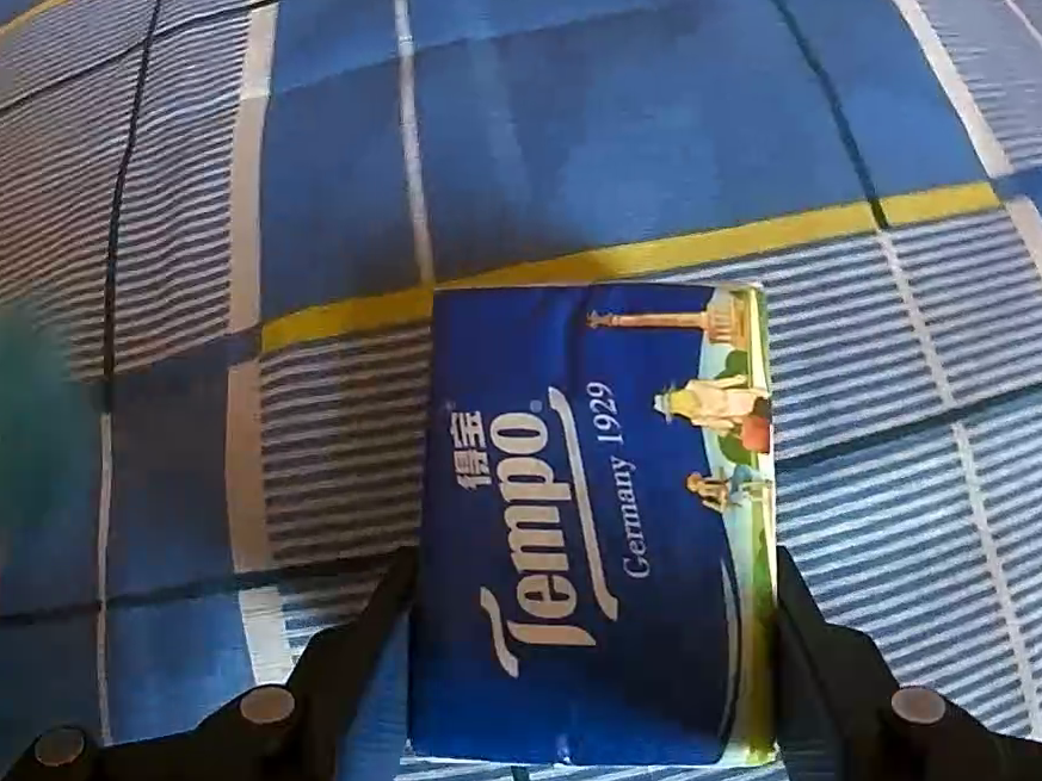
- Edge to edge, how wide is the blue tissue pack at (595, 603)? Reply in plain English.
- The real width of the blue tissue pack at (595, 603) is roughly 5.0 centimeters.
